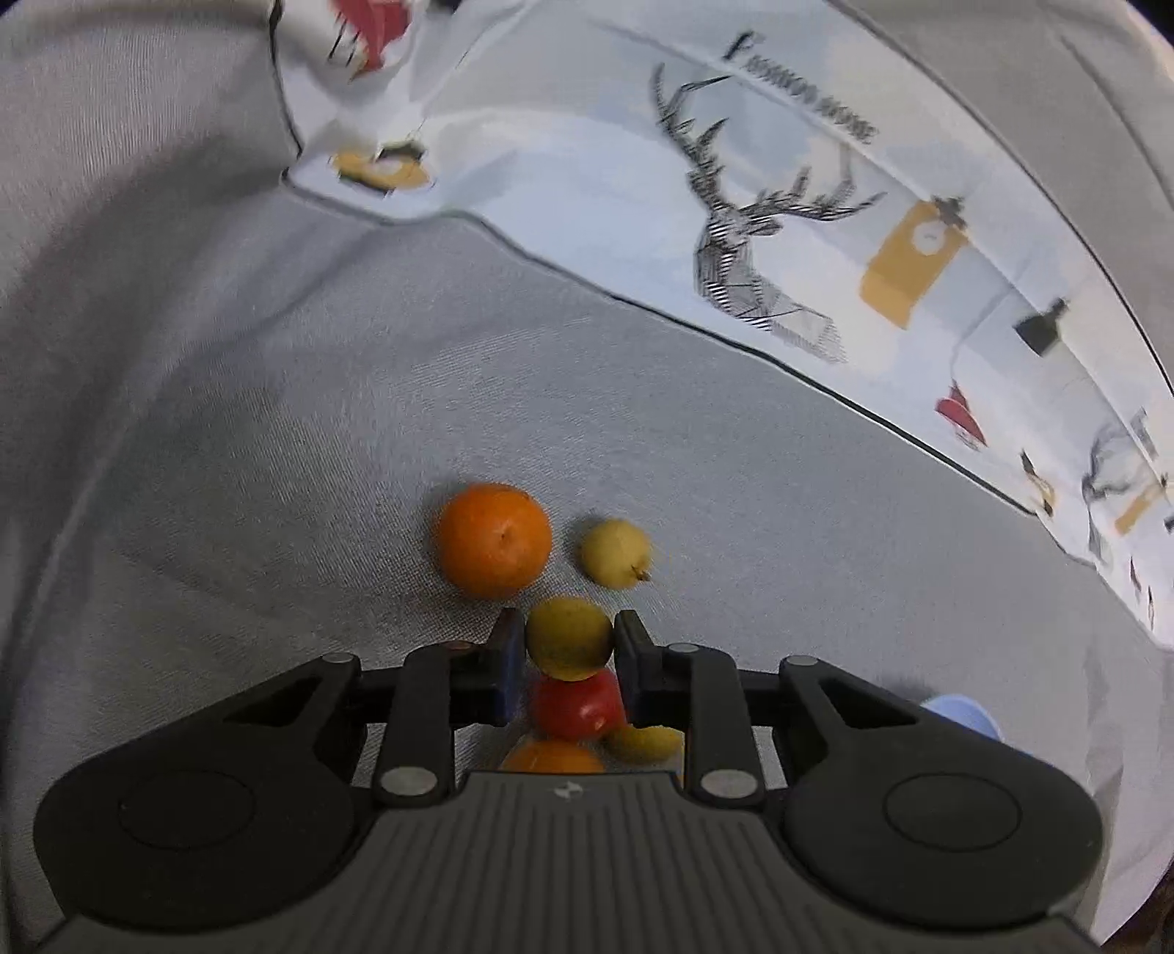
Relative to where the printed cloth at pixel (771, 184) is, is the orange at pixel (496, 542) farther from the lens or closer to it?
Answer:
Closer
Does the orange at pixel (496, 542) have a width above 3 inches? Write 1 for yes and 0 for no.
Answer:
0
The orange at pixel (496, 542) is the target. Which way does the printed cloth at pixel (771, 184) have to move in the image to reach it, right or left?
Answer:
Left
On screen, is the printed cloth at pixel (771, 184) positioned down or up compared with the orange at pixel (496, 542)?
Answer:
Up
